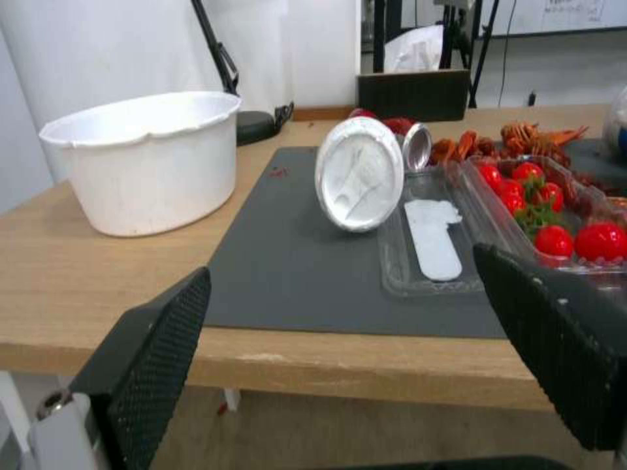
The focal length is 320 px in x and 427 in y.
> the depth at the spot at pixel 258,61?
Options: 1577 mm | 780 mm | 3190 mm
780 mm
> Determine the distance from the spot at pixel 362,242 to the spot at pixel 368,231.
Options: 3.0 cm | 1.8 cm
1.8 cm
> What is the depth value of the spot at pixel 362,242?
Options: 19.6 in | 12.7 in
12.7 in
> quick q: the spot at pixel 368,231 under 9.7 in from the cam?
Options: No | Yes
No
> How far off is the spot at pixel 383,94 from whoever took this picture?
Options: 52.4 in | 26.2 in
26.2 in
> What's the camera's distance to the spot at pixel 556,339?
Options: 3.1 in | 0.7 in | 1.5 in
3.1 in
